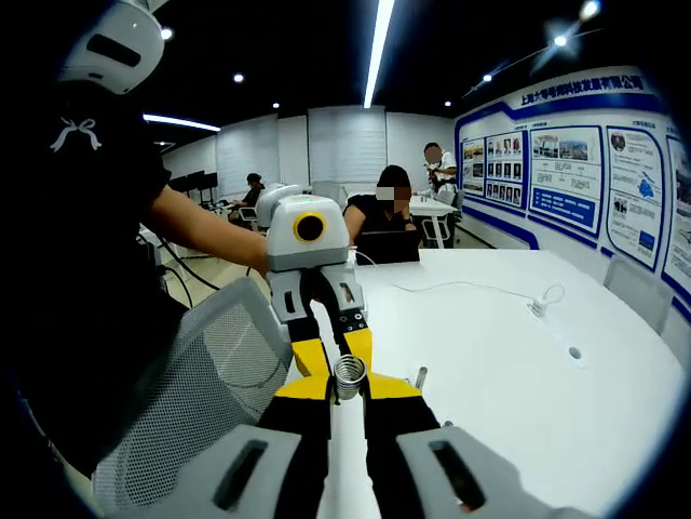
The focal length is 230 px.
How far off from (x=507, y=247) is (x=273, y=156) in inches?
187.78

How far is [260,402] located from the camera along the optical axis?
0.307 m

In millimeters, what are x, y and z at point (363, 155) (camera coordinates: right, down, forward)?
(290, -2343, 4310)

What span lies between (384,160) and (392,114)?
1085mm

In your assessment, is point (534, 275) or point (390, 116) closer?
point (534, 275)

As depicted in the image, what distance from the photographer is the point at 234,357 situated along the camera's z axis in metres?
0.305

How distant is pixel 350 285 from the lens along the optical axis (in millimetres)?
203

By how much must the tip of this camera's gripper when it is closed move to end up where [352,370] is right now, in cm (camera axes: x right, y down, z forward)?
(-0.2, -0.4, -0.5)

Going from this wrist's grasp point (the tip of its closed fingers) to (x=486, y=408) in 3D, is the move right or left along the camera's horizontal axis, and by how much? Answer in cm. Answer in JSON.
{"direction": "right", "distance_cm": 20.1}

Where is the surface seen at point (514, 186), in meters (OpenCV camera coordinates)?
(2.261, -1.118, 2.366)

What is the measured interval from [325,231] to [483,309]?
47.6 centimetres

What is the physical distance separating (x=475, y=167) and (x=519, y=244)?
1.762 m

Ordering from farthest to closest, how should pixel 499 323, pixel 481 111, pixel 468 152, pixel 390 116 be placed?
pixel 390 116
pixel 468 152
pixel 481 111
pixel 499 323

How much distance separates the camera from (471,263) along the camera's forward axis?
76.2 cm

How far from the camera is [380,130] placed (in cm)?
409.1

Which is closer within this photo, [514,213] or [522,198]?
[522,198]

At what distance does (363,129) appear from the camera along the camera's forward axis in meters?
4.100

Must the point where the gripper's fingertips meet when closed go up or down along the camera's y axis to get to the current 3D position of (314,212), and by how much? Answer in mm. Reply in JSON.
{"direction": "up", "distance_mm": 109}

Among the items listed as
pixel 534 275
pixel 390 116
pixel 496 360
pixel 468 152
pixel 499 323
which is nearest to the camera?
pixel 496 360

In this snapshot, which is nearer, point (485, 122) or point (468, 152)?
point (485, 122)

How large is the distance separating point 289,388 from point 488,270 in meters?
0.796

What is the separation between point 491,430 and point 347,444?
20.2 cm

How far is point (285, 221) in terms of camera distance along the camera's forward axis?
0.607 feet

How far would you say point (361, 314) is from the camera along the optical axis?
0.183 m

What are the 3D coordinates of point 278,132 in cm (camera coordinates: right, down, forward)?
(-154.2, -293.3, 412.2)

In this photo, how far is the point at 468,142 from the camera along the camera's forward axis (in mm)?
3414

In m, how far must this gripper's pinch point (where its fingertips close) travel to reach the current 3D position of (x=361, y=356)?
0.026
